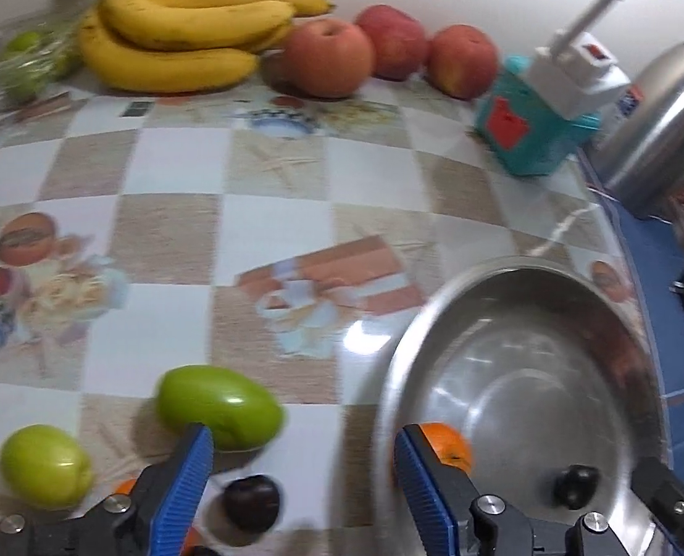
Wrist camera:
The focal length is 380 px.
How far off is pixel column 280, row 132 from whoever took this picture? Answer in metres. 0.25m
How far back from the lens is pixel column 223, row 182? Answer in metres. 0.22m
How far is it from pixel column 223, row 182 over to pixel column 131, row 212? Answer in metres. 0.06m
If I'm looking through this camera, how far away is pixel column 400, row 333? Answer in metres. 0.20m
What's the camera's distance to pixel column 265, row 308? Answer in metres. 0.19m
Which is closer: pixel column 35, row 463, pixel column 131, row 212? pixel column 35, row 463
How far from the camera would you say pixel column 479, row 474 is? Answer in metres. 0.17m
